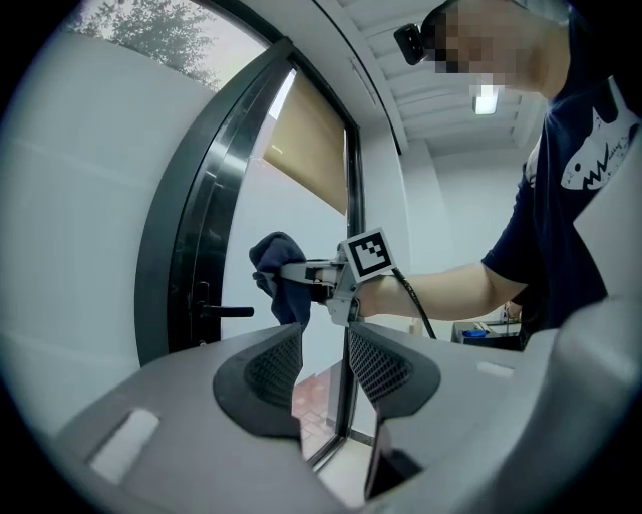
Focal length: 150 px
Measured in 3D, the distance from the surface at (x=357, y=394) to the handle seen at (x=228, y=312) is 1.04 metres.
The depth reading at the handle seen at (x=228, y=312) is 0.28 metres.
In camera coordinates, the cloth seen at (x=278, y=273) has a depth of 0.25 metres.
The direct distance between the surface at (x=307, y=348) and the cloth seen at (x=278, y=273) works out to 0.47 metres.
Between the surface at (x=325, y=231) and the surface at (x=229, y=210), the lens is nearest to the surface at (x=229, y=210).
